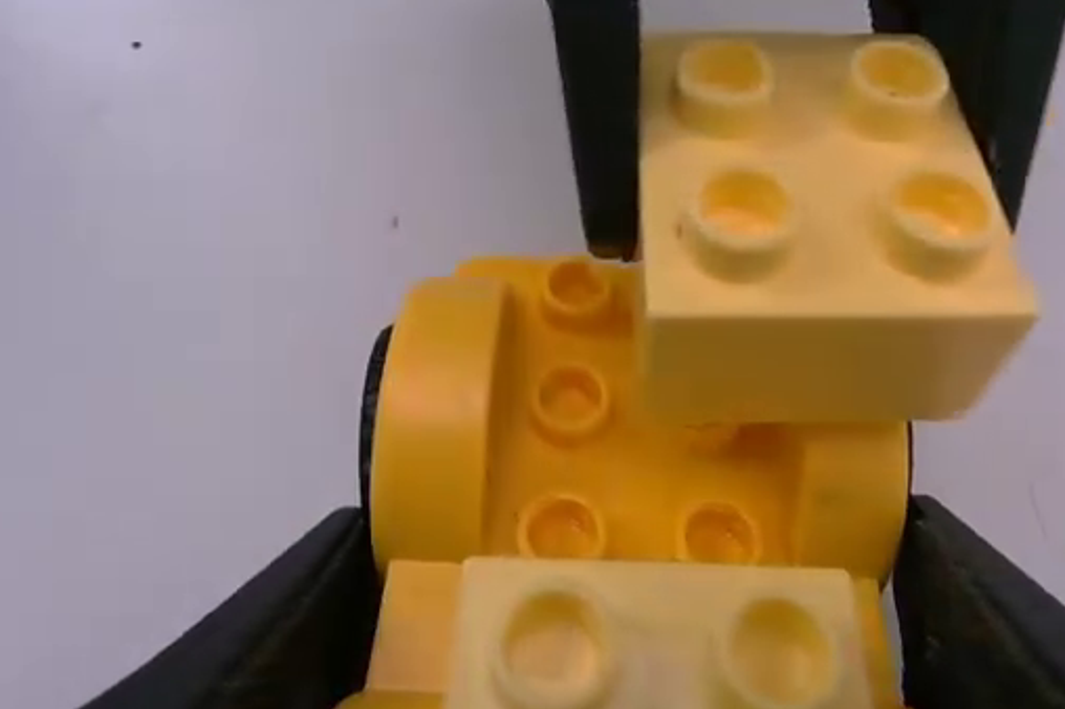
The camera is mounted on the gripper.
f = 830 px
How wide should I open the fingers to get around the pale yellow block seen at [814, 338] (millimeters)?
32 mm
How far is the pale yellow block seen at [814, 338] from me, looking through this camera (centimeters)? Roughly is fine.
7 cm
